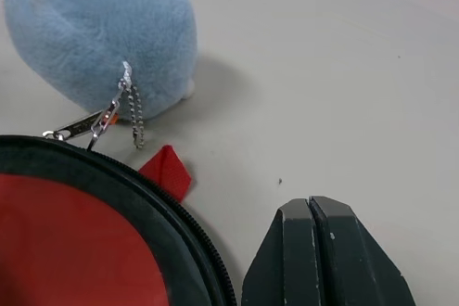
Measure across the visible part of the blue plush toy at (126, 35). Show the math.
True span ≈ 8.0 cm
Edges: (9, 35), (197, 35)
Span in the image = 197 - 9 = 188 px
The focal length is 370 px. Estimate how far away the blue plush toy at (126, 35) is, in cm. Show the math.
Depth = focal length × true span / span in the image = 370 × 8.0 / 188 = 15.7 cm
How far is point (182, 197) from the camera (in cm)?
17.4
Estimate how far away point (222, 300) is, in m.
0.126
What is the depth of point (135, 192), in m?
0.149
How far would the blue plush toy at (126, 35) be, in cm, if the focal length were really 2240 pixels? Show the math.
Depth = focal length × true span / span in the image = 2240 × 8.0 / 188 = 95.3 cm
